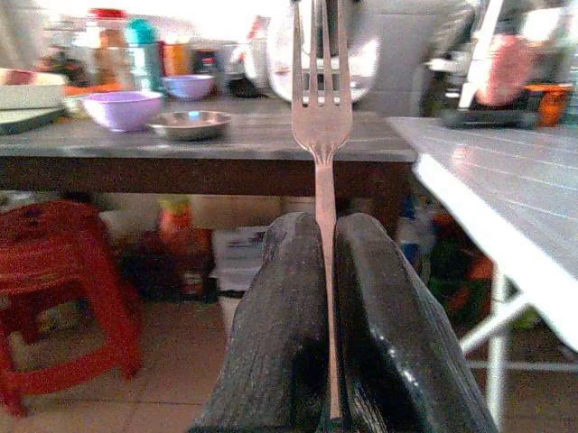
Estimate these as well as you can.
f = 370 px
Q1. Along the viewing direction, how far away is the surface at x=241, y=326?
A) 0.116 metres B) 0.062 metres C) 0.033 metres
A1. B)

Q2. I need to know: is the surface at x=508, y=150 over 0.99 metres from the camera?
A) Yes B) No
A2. B)

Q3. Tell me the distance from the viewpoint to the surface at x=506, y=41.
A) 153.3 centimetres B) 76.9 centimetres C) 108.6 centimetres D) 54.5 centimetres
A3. B)

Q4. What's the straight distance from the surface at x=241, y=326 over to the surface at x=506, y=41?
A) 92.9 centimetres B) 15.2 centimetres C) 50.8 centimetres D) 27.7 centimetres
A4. A)

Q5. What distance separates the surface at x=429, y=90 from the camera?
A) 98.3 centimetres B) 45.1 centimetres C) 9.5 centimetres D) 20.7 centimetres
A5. A)

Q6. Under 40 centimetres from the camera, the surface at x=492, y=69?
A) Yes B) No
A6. B)

